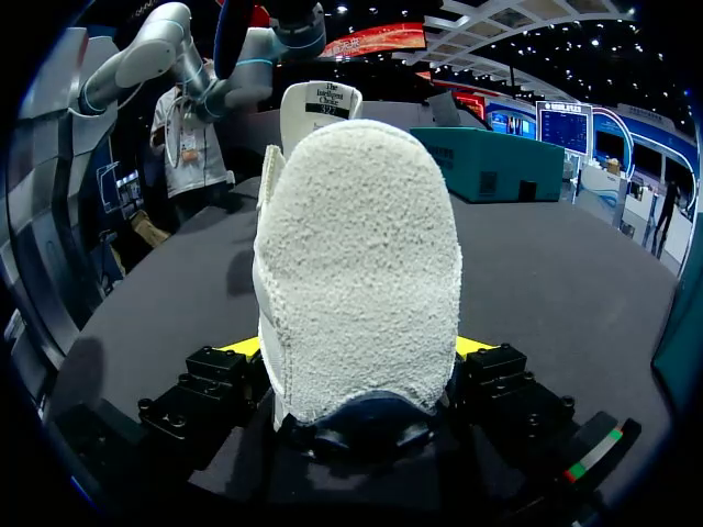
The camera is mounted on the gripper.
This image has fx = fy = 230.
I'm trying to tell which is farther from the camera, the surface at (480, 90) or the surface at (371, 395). the surface at (480, 90)
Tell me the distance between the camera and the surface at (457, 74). about 450.3 cm
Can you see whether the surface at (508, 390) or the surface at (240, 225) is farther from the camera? the surface at (240, 225)
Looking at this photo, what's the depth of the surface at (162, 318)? about 17.0 cm
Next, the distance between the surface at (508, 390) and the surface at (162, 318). about 27.1 cm
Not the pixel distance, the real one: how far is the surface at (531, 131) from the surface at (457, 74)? about 278.7 cm
